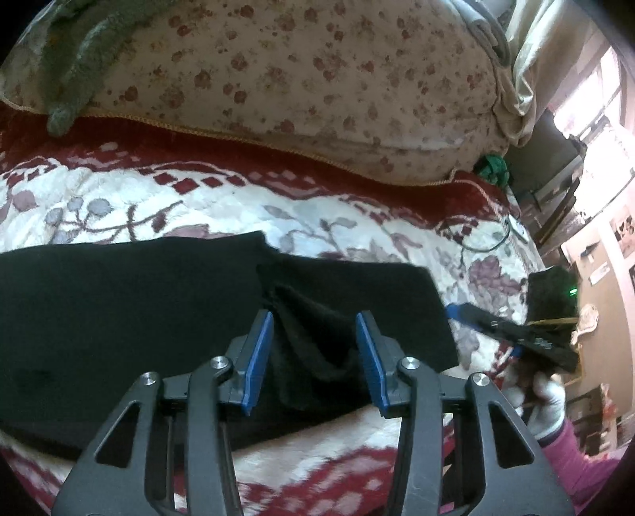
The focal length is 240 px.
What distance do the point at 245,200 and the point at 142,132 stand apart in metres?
0.202

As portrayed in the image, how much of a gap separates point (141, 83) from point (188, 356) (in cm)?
37.1

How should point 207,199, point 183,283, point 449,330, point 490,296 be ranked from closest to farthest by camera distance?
point 183,283
point 449,330
point 207,199
point 490,296

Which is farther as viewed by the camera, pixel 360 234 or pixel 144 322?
pixel 360 234

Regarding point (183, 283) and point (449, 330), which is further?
point (449, 330)

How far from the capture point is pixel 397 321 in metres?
0.191

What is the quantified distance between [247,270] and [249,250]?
0.020 m

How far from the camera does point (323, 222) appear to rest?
294 mm

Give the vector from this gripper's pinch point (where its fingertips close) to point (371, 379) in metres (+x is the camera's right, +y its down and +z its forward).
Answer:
(0.021, 0.010, -0.049)

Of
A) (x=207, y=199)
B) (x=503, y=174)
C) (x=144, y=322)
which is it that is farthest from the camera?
(x=503, y=174)

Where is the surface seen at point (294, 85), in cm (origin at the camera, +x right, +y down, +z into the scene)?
(-3.3, -28.2, 32.1)

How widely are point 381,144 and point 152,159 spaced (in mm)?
403

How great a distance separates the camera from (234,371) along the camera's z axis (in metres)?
0.074

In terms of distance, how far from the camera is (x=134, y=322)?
4.82 inches

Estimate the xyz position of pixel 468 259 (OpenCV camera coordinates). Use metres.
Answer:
(0.344, -0.001, 0.468)

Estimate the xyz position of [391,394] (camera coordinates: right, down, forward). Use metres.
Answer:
(0.024, 0.042, 0.066)

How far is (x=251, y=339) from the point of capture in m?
0.092

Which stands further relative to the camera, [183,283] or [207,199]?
[207,199]

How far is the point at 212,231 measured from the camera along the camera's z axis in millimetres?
210

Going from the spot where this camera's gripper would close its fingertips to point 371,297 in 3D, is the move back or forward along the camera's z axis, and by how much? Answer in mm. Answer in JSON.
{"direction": "forward", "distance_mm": 63}

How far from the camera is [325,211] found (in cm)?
30.8

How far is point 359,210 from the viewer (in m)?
0.357

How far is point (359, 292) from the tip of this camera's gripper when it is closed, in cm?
7.2

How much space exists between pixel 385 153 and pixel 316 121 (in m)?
0.170

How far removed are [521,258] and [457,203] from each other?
21.5 centimetres

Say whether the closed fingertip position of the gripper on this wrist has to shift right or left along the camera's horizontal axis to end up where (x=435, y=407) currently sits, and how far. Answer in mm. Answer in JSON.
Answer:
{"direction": "right", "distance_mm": 36}

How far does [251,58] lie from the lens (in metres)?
0.273
